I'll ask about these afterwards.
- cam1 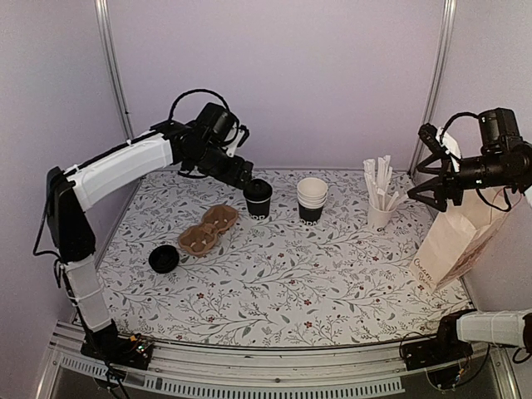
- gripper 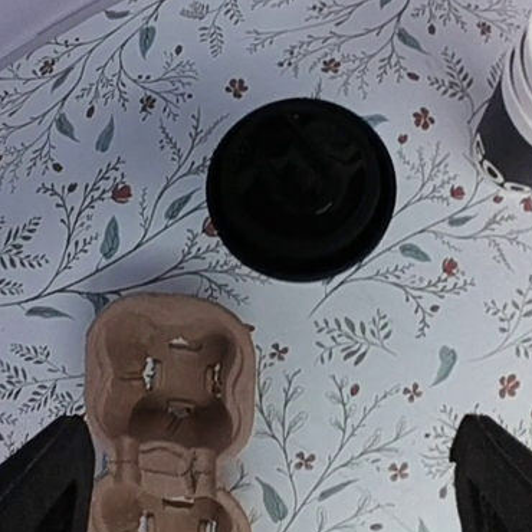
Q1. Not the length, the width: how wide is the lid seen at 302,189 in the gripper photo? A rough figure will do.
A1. 9 cm

